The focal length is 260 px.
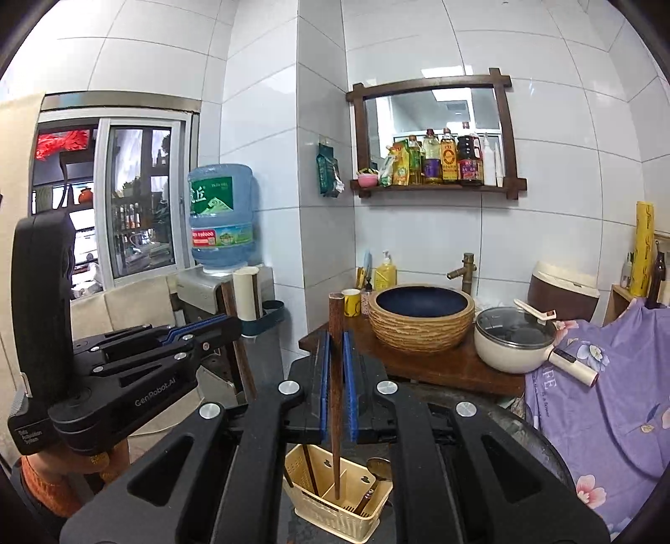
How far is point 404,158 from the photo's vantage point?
37.68 inches

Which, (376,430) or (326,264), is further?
(326,264)

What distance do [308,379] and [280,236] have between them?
3.005 ft

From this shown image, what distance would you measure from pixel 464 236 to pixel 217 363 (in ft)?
3.923

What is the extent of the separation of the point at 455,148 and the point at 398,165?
253 mm

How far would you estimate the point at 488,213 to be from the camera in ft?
2.953

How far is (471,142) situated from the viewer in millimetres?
779

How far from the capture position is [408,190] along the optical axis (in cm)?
100.1

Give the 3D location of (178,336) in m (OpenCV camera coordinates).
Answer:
(-0.102, 0.043, 0.142)

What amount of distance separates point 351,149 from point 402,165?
0.310m

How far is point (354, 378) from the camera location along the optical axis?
0.274 feet

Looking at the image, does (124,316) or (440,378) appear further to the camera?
(124,316)

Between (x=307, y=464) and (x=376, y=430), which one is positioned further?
(x=307, y=464)

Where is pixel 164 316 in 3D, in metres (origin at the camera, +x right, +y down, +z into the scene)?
(-0.734, 0.200, 0.924)

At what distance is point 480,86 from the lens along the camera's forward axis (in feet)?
2.456

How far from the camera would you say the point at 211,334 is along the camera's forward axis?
0.153 m

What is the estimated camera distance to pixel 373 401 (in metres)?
0.073
